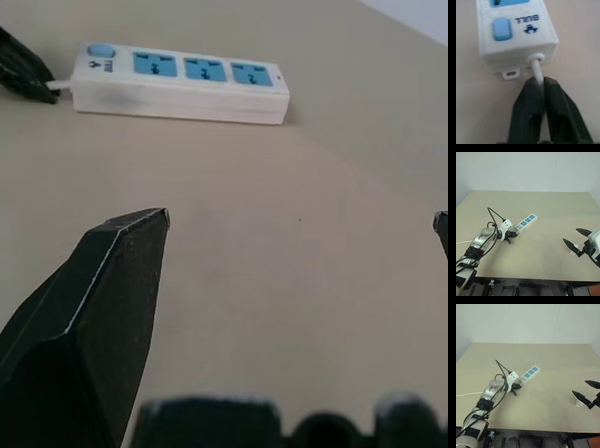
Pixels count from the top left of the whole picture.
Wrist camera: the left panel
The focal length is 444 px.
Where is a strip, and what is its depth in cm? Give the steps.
Pixel: (179, 84)
Endpoints: (72, 76), (288, 90)
Size in pixels = √((288 - 72)² + (90 - 76)²) = 216 px
True size ≈ 16.8 cm
Distance from the camera = focal length × true size / size in pixels = 444 × 16.8 / 216 = 34.5 cm
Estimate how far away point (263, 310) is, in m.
0.26
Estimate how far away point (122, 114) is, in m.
0.36
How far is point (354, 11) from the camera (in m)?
0.69
